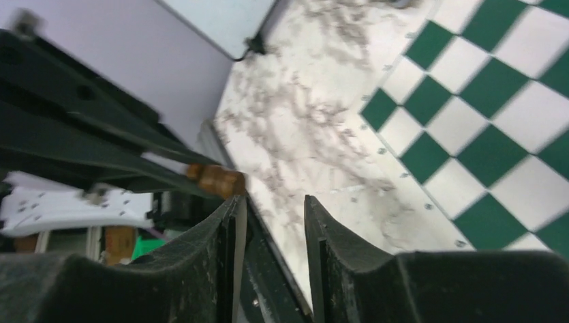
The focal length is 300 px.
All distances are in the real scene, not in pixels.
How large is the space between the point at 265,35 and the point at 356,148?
0.325 meters

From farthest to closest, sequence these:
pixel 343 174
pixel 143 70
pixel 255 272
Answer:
pixel 143 70 → pixel 255 272 → pixel 343 174

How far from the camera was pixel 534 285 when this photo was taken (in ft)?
0.102

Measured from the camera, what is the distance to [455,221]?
0.771 ft

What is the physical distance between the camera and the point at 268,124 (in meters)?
0.500

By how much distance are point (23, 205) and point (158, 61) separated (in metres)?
0.374

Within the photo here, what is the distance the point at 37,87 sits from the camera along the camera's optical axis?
0.143 m

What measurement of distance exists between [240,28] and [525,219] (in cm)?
48.9

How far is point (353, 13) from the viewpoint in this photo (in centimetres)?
36.0

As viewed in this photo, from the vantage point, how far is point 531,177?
197mm

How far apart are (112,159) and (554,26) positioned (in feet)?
0.946

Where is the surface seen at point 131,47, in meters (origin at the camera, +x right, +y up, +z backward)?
(-0.316, 0.236, -0.610)

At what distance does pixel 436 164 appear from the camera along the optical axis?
25.3 cm

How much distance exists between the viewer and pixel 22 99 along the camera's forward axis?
14.3 centimetres

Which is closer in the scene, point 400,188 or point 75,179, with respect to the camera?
point 75,179

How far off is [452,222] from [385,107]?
0.129 metres

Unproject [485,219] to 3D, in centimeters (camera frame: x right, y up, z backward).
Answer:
(15.0, -4.3, -21.8)

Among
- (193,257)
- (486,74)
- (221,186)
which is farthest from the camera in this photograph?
(486,74)

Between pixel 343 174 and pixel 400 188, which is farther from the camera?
pixel 343 174

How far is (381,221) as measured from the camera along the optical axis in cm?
29.3

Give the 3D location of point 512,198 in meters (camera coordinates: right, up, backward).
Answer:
(0.160, -0.026, -0.205)

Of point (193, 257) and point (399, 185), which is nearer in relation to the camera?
point (193, 257)
